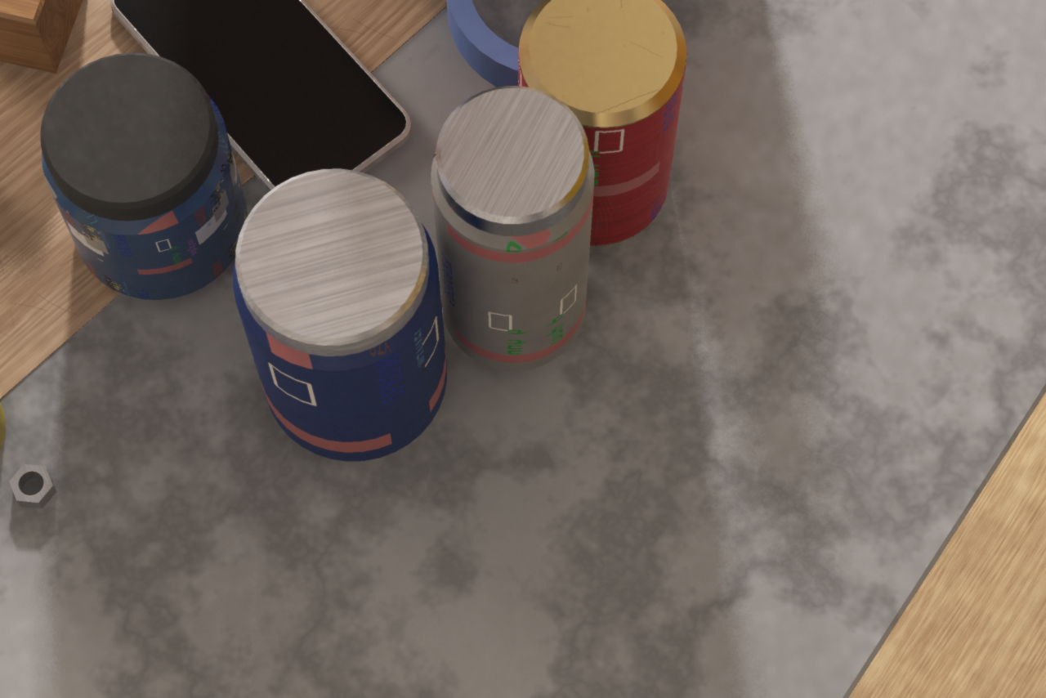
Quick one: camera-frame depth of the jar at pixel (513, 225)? about 81.3 centimeters
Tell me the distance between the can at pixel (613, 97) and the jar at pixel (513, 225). about 8.2 centimeters
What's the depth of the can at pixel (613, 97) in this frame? about 86.3 centimeters
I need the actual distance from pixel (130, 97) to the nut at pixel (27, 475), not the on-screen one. about 16.5 centimeters
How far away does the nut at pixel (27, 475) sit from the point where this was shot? about 93.0 centimeters
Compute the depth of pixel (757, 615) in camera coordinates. about 91.4 centimeters
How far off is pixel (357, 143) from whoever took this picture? about 98.2 centimeters
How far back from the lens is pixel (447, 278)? about 89.1 centimeters
